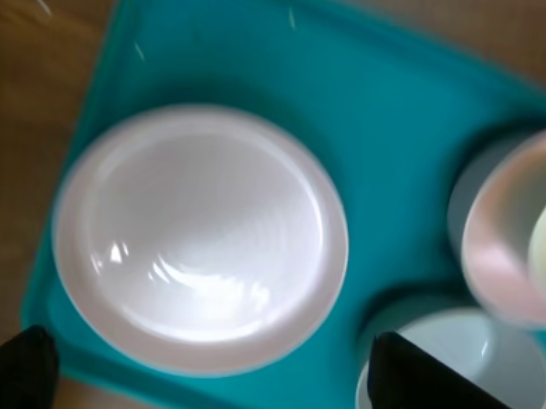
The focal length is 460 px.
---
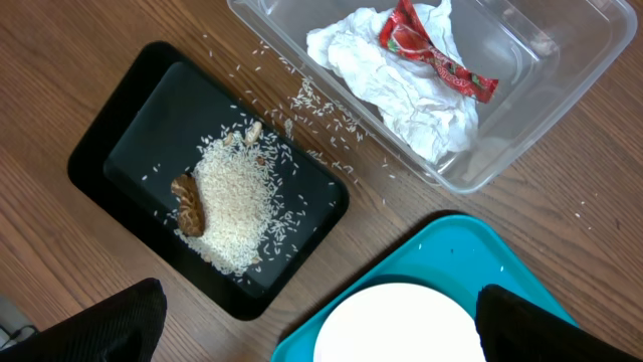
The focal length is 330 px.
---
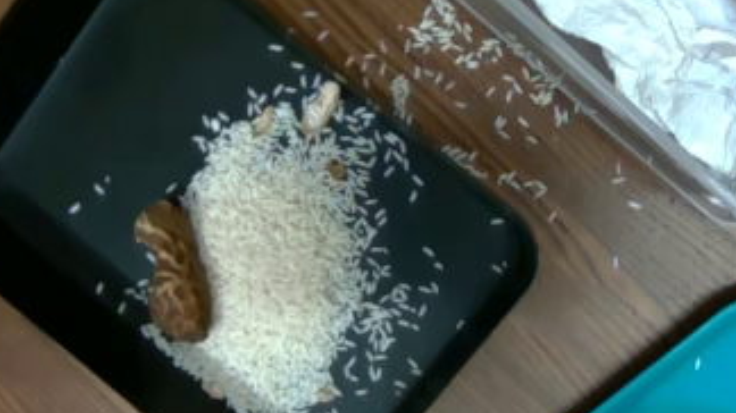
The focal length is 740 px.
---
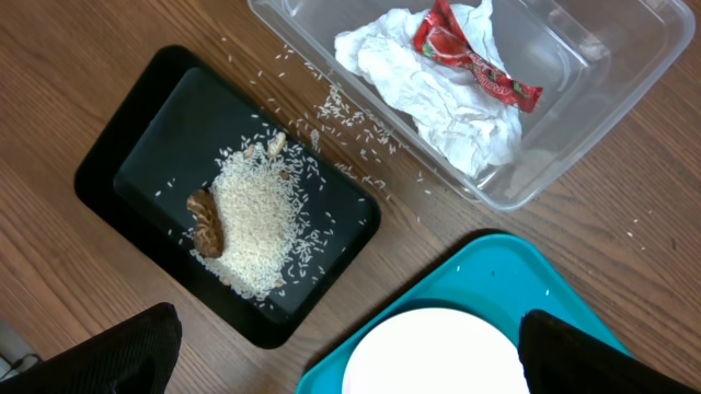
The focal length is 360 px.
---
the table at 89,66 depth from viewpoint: 381 mm
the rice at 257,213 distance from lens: 370 mm
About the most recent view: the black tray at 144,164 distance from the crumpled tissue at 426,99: 302 mm
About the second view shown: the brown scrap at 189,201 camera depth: 359 mm
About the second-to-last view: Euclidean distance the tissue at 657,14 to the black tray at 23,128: 322 mm
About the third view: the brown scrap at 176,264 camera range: 377 mm
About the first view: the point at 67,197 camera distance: 270 mm
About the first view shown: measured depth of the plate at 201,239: 294 mm
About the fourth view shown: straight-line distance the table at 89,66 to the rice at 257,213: 246 mm
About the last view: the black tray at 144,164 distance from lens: 380 mm
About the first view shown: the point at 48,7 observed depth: 246 mm
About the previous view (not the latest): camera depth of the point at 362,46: 372 mm
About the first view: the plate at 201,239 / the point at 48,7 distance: 168 mm
